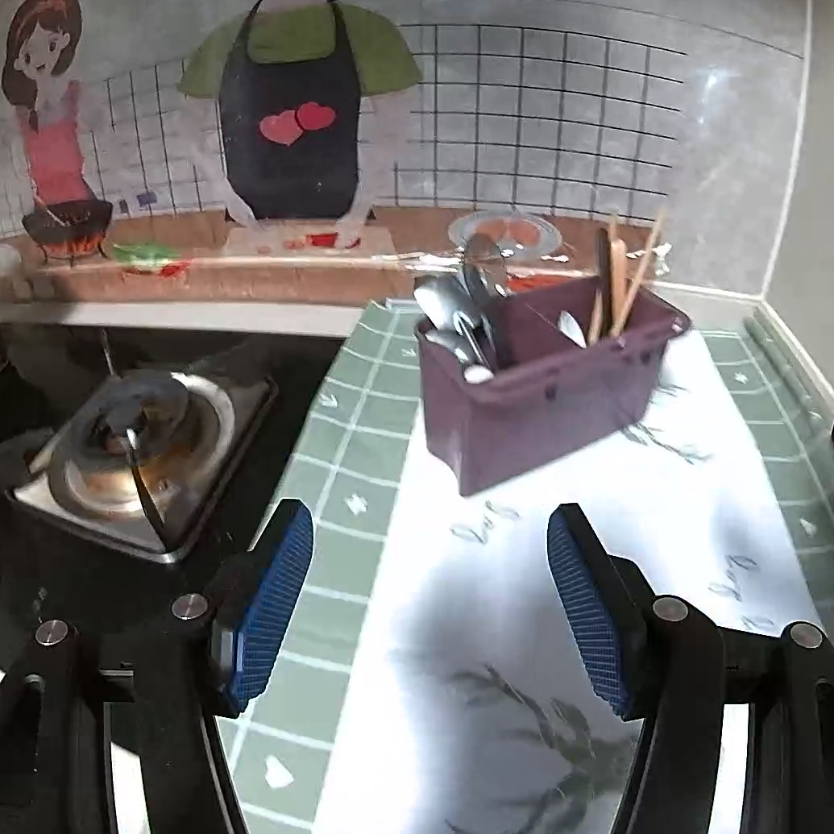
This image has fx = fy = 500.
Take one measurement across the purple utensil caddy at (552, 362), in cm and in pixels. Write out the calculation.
True span ≈ 12.3 cm
Edge pixels: (533, 290), (576, 449)
Span in the image = √((576 − 533)² + (449 − 290)²) = 165 px
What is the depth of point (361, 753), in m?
0.196
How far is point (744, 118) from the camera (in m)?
0.380
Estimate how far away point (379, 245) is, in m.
0.532
